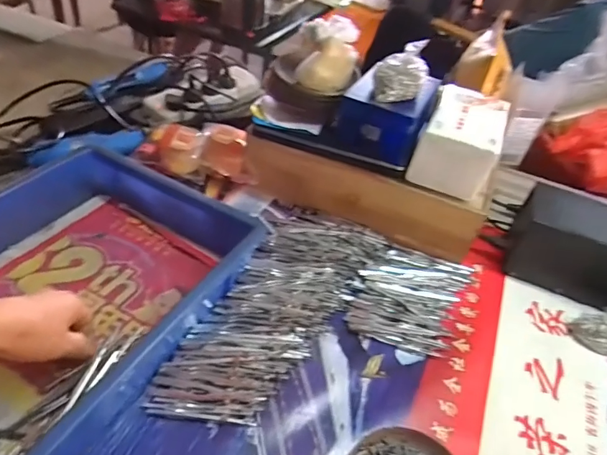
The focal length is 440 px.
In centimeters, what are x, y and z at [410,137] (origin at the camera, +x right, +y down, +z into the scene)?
(12.5, -10.5, 51.1)

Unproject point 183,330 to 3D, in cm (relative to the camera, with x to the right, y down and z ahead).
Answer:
(-12.8, 11.1, 46.7)

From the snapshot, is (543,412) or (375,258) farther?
(375,258)

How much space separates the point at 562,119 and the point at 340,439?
77.4cm

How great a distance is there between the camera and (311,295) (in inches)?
20.29

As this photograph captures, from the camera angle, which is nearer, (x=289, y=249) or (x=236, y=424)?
(x=236, y=424)

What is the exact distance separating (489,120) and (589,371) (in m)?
0.315

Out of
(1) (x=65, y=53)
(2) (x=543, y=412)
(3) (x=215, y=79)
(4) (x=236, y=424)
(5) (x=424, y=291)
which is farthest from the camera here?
(1) (x=65, y=53)

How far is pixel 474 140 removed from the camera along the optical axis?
50.2 centimetres

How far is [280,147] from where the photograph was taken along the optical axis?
0.619 metres

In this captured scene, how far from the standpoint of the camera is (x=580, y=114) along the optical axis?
840 mm

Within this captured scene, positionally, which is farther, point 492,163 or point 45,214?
point 45,214

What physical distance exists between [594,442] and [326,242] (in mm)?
361

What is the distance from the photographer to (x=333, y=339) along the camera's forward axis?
496 mm

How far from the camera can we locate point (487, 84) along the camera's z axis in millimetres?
729

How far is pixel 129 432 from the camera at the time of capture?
399mm

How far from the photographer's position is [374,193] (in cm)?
59.1

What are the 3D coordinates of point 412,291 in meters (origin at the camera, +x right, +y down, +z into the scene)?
(0.140, 0.082, 0.560)

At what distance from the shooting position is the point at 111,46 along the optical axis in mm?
1066

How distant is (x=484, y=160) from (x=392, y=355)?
24.7 centimetres

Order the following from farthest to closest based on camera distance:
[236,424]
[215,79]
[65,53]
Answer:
1. [65,53]
2. [215,79]
3. [236,424]

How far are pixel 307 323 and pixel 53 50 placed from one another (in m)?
0.887

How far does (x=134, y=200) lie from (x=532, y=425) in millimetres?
557
